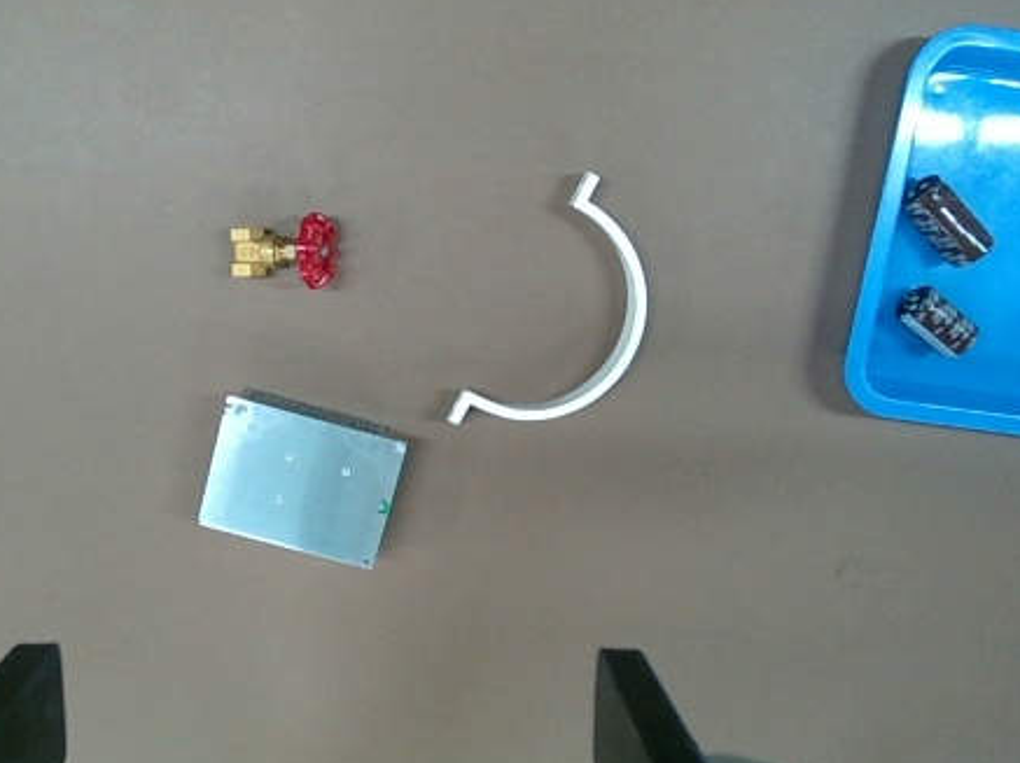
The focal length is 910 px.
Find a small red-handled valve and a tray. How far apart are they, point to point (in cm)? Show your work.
Small red-handled valve: pixel (262, 250), depth ≈ 62.6 cm
Tray: pixel (1014, 113), depth ≈ 61.6 cm
Offset in the image plane ≈ 52.6 cm
Depth offset = 62.6 - 61.6 = 1.0 cm
Distance = √(offset in the image plane² + depth offset²) = √(52.6² + 1.0²) = 52.6 cm
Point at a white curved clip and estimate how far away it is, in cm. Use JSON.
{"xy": [636, 323], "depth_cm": 63.0}
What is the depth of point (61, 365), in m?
0.666
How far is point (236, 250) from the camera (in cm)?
62.7
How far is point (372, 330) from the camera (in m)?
0.656
